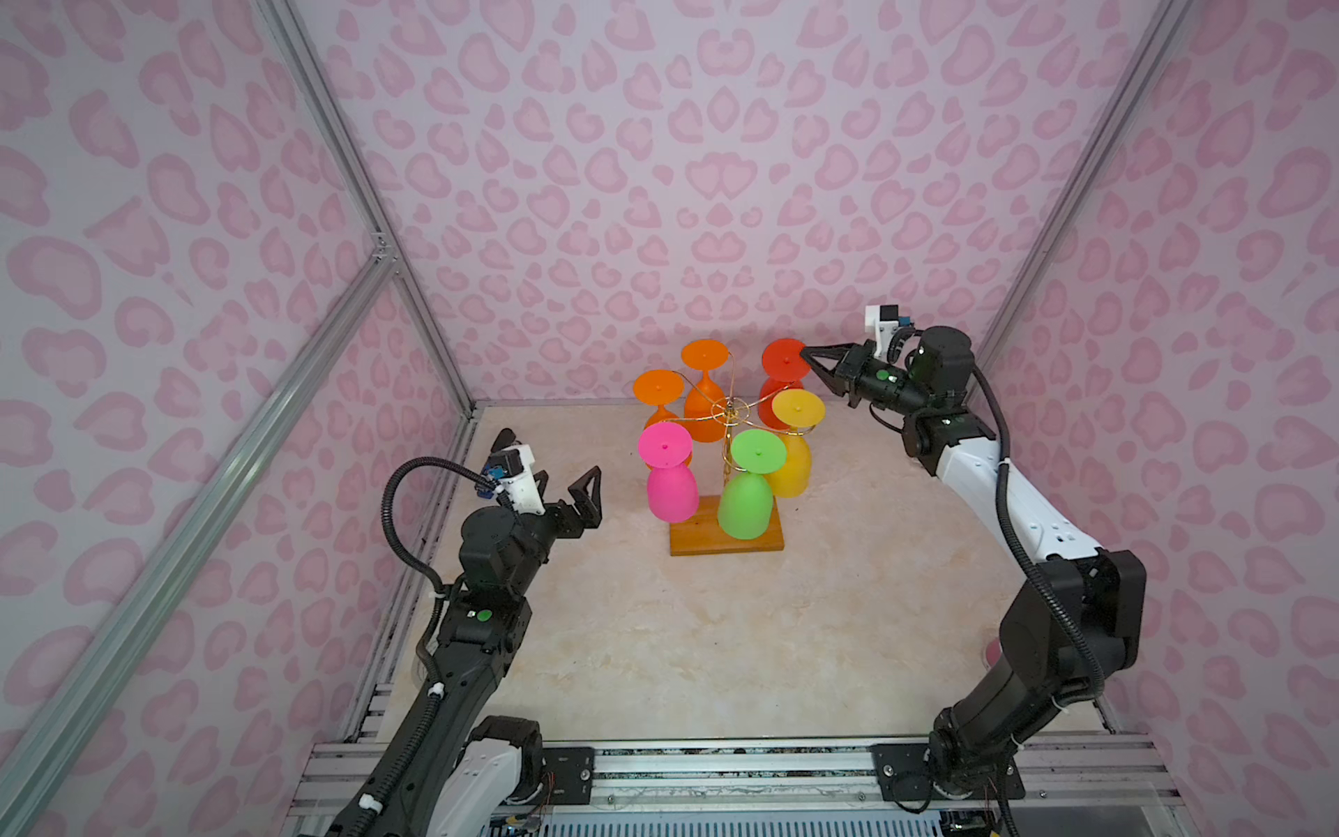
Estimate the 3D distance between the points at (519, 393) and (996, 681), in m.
1.074
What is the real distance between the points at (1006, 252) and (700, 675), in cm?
94.8
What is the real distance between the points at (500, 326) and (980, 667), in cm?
109.8
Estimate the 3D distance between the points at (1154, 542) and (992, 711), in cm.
43.1
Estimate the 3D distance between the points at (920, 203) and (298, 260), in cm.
100.0
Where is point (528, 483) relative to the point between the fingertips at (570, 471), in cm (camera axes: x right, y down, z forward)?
-2.9, 1.1, -10.6
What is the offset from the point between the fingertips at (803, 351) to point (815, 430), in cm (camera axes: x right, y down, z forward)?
0.6, 11.9, -5.1
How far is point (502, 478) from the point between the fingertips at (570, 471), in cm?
14.1
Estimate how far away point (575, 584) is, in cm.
94.4
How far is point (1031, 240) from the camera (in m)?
0.968
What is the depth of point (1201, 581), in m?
0.710
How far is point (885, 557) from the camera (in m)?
0.974
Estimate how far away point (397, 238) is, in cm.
93.6
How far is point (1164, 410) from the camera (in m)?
0.762
